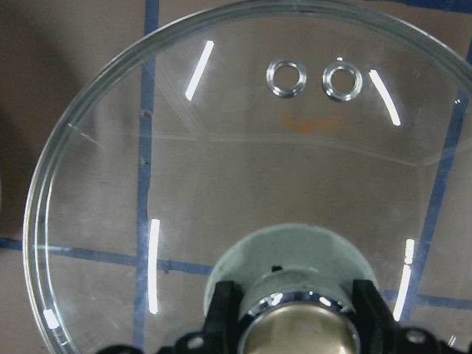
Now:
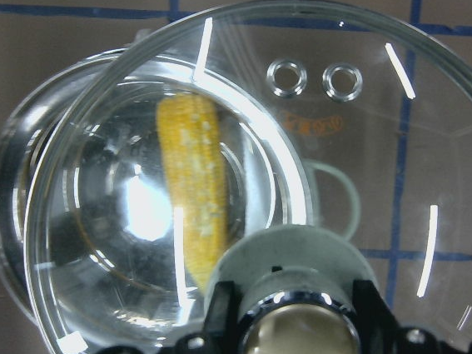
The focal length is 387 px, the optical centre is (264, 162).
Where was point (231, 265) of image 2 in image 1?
moved
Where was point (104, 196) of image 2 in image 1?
out of view
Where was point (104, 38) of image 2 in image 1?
out of view
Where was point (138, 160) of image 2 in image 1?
out of view
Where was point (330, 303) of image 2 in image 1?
moved
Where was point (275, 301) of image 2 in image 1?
moved
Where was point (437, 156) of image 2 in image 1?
[191, 146]
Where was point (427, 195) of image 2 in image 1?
[180, 195]
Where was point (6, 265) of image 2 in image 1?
out of view
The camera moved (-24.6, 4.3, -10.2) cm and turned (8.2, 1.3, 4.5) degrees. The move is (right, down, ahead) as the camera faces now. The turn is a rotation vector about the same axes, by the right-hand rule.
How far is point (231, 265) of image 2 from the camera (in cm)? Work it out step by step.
Same point in image 1: it moved, so can't triangulate
Depth by eye: about 15.2 cm
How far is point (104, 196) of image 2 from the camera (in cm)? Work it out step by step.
Same point in image 1: out of view, so can't triangulate
Depth by eye: about 30.0 cm
